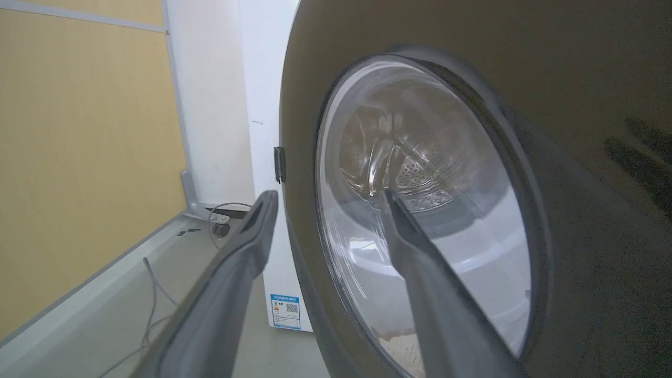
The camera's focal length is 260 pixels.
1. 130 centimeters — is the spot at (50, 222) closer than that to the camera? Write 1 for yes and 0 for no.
1
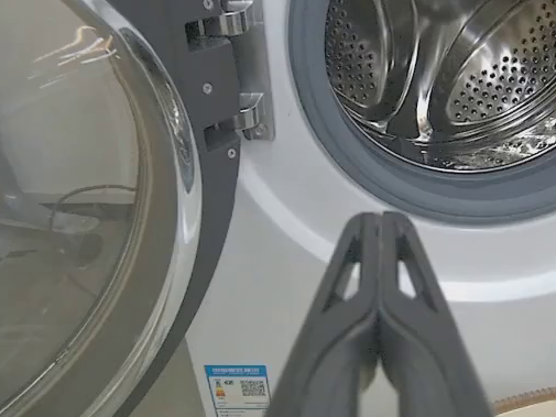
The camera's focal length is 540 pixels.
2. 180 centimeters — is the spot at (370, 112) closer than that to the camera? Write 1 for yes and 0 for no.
1
